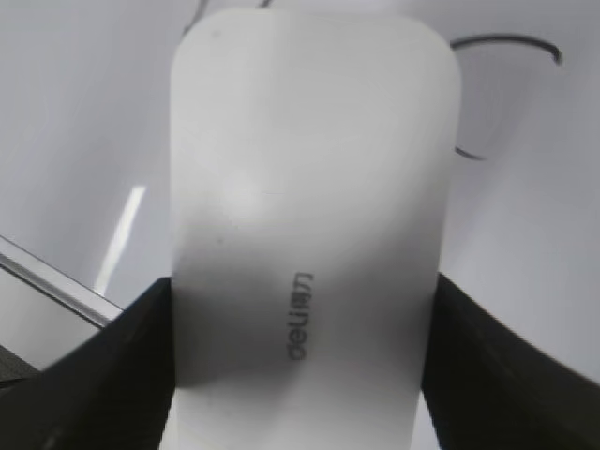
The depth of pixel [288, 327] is 11 centimeters.
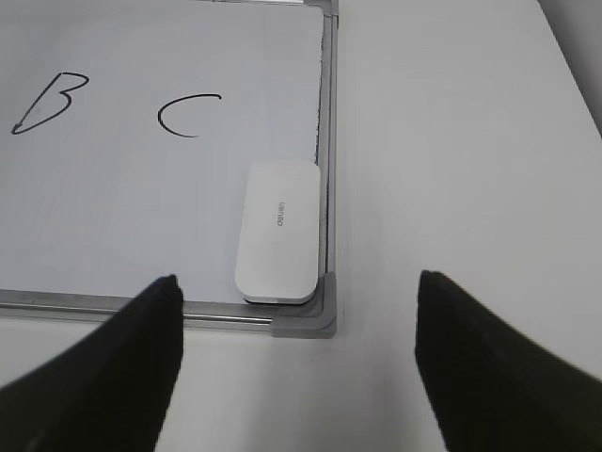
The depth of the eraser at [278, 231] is 35 centimeters.
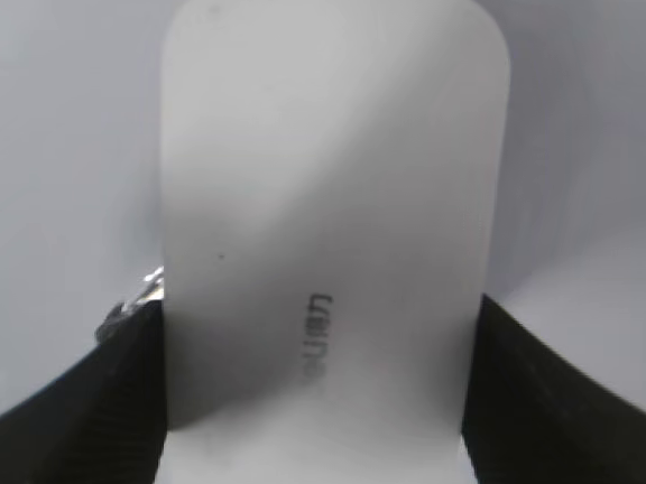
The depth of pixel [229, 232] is 10 centimeters.
